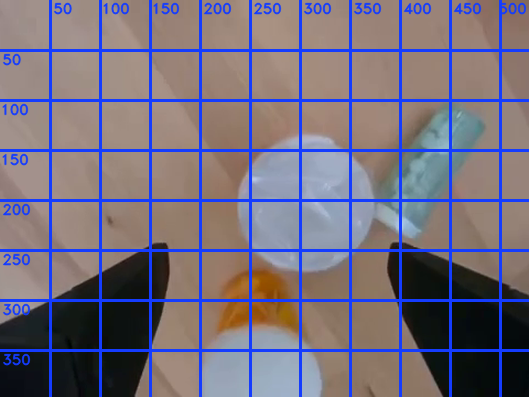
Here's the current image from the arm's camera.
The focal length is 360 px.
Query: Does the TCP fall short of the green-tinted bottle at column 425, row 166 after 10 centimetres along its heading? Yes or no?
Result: no
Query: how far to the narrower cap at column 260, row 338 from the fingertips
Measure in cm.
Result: 3.9 centimetres
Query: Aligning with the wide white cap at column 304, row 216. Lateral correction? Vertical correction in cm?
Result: 0.6 centimetres to the right, then 0.8 centimetres up
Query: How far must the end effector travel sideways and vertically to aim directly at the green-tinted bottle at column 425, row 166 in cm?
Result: 7.0 centimetres to the right, then 1.1 centimetres up
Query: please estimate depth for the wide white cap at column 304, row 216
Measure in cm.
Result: 11.9 centimetres
